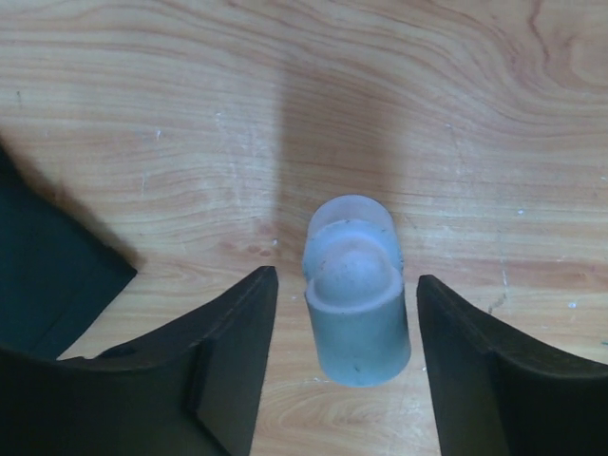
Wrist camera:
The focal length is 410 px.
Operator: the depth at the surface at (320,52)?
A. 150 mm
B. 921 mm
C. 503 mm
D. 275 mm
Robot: A
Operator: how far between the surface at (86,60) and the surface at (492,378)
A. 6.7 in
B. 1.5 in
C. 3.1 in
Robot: A
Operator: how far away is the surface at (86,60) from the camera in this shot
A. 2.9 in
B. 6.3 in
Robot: B
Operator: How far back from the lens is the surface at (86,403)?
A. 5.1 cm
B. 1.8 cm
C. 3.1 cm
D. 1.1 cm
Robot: A
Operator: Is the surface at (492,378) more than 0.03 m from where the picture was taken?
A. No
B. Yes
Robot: B
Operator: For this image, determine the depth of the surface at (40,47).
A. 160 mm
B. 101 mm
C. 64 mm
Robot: A
